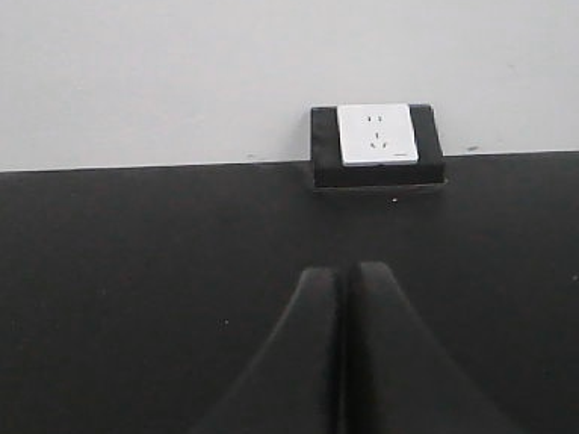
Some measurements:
the surface at (428,387) depth:
3.2 inches.
the surface at (233,334) depth:
22.9 inches.
the surface at (319,183) depth:
32.7 inches.
the surface at (319,315) depth:
3.9 inches.
the surface at (437,291) depth:
24.7 inches.
the surface at (159,49) depth:
33.5 inches.
